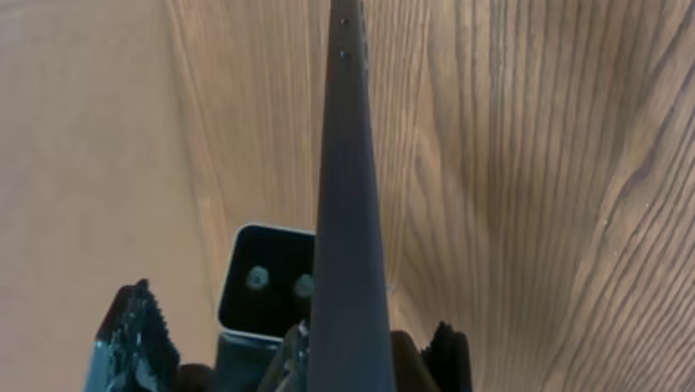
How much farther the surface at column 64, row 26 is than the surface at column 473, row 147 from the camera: 3 inches.
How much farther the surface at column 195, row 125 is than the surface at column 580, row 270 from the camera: 8 inches.
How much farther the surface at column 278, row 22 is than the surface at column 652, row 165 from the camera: 5 inches.
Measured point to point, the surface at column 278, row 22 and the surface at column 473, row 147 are 6 inches apart.
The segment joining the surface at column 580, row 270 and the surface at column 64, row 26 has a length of 15 inches.
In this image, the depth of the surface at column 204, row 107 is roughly 20 inches.
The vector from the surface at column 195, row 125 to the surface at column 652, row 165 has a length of 15 inches.
